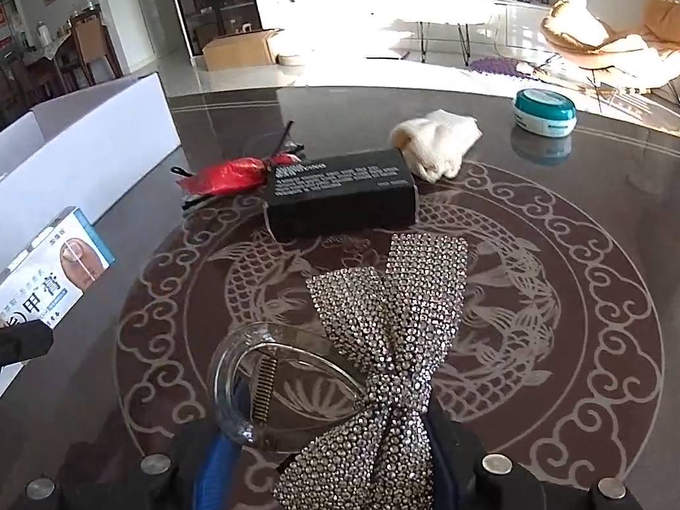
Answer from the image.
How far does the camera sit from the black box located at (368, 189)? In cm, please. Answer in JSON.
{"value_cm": 25.7}
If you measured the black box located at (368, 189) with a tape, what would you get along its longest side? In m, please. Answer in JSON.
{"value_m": 0.100}
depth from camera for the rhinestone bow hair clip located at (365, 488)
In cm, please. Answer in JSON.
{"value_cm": 9.3}
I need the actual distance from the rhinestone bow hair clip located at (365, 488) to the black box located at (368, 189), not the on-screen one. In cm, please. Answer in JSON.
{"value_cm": 20.1}
